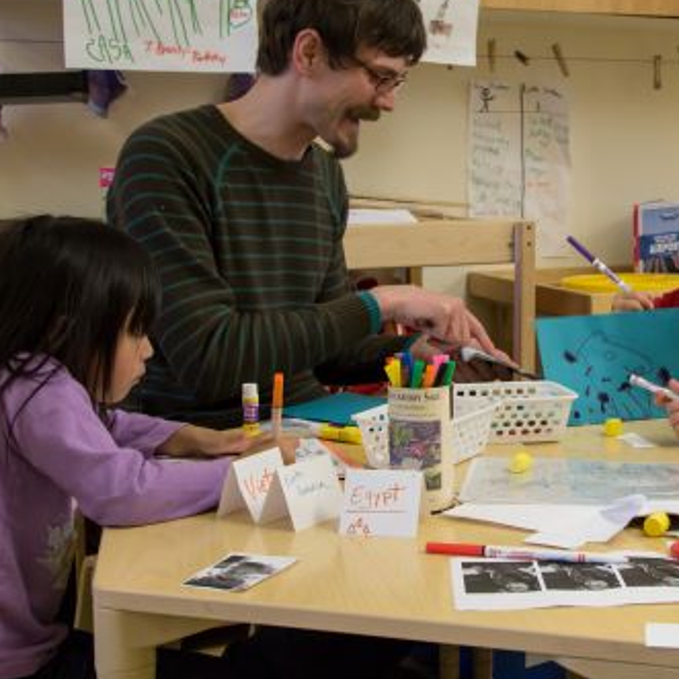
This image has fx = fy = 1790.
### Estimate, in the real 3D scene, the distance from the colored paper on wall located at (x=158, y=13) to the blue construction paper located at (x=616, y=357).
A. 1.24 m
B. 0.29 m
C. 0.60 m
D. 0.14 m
A

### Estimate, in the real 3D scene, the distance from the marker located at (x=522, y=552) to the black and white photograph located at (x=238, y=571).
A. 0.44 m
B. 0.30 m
B

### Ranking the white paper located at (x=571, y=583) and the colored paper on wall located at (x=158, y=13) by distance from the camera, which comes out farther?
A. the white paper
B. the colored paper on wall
B

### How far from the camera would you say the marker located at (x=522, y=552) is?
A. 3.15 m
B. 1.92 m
B

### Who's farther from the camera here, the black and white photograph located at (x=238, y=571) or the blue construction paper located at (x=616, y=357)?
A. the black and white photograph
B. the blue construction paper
B

